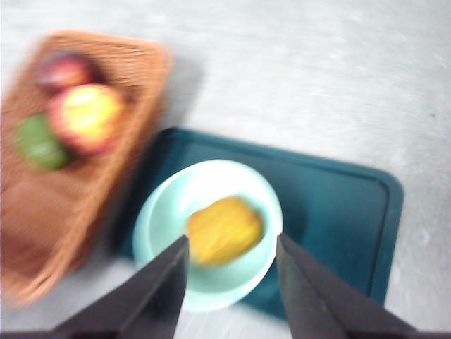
Prompt: For alignment with the bowl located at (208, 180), would you move the gripper left or right?
Response: Left

Prompt: how far till the fingertips are even with the bowl
Round it.
Response: 17 centimeters

Prompt: camera to the brownish-orange fruit distance pls
Round it.
Response: 27 centimeters

